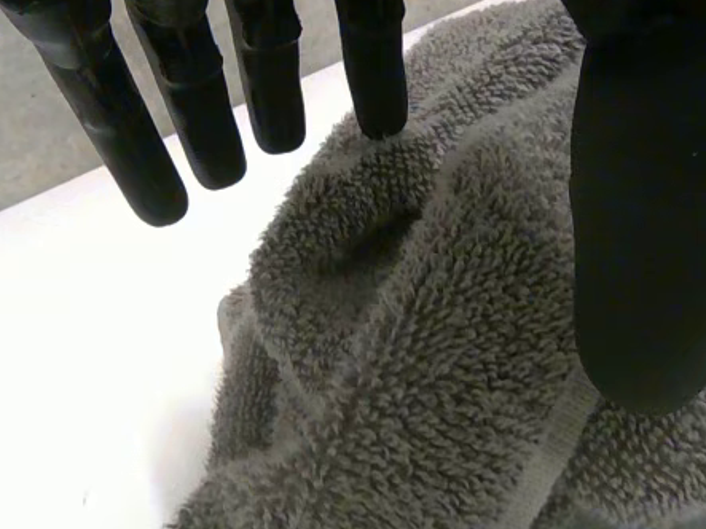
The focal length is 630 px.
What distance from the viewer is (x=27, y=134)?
2.122 feet

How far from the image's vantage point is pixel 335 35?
2.536ft

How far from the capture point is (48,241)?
1.710 feet

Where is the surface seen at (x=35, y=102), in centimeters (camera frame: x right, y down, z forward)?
(-31.4, -16.0, 64.2)

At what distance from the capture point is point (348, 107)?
626 millimetres

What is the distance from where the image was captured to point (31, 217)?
59.6 cm

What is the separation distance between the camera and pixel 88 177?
0.660 m

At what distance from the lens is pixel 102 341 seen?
339 millimetres

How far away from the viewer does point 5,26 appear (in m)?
0.614

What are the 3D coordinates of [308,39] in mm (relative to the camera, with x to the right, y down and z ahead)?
(-52, -265, 761)

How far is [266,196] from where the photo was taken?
46.6cm
